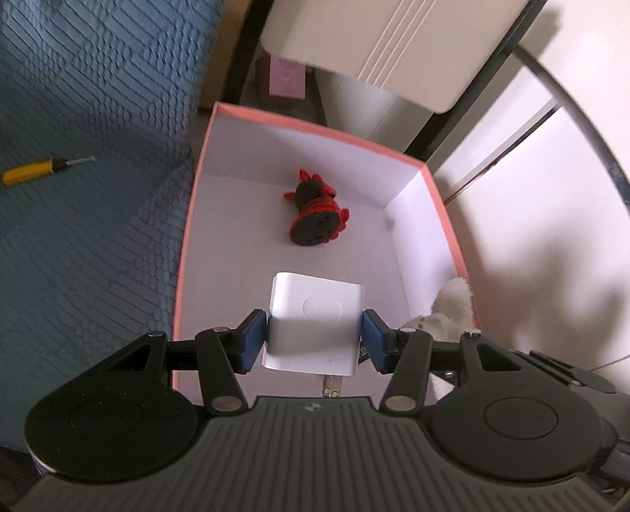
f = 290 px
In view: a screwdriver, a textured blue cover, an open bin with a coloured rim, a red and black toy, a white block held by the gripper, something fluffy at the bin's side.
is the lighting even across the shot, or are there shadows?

Shadows on the white surface at right.

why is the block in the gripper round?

It isn't, it's squarish with rounded corners.

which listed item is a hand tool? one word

Screwdriver

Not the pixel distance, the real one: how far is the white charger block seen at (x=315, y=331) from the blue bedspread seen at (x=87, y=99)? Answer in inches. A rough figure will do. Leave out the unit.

14

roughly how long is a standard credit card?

A standard credit card is about 8.6 cm long.

